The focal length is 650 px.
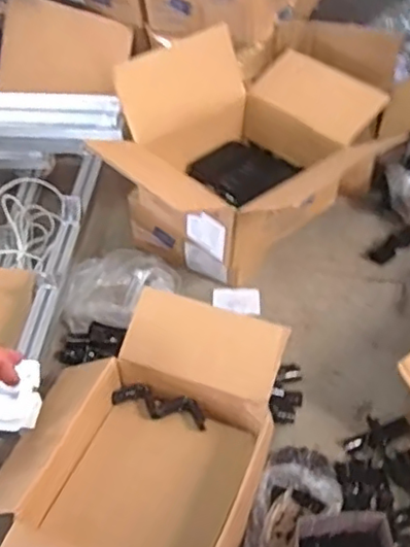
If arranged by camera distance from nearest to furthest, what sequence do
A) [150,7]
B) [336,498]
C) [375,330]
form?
[336,498] < [375,330] < [150,7]

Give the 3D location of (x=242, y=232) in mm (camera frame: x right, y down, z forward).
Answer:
(71, -72, 1234)

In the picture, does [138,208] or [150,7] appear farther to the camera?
[150,7]

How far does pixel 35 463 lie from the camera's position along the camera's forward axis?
3.161 ft

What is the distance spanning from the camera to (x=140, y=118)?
1.312m

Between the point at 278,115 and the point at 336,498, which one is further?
the point at 278,115

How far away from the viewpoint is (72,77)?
1787 mm

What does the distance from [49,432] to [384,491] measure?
0.549 meters

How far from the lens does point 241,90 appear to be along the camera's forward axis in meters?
1.402

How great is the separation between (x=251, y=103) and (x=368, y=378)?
62.3cm

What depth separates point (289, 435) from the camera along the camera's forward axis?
109.6cm

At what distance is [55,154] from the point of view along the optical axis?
1565mm

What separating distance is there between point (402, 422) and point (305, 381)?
7.29 inches

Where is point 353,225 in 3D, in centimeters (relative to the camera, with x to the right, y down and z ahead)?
(35.0, -10.7, 154.3)

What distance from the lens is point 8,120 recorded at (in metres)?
1.552

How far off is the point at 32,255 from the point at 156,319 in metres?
0.452

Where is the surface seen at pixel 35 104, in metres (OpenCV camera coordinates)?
(-0.386, -0.377, 1.537)

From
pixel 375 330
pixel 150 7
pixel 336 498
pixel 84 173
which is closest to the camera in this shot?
pixel 336 498

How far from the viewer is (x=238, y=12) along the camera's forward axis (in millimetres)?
1505

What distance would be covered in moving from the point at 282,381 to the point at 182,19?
2.940 ft

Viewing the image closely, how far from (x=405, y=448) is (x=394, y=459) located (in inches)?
1.29

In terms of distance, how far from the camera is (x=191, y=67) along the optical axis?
131.5 cm
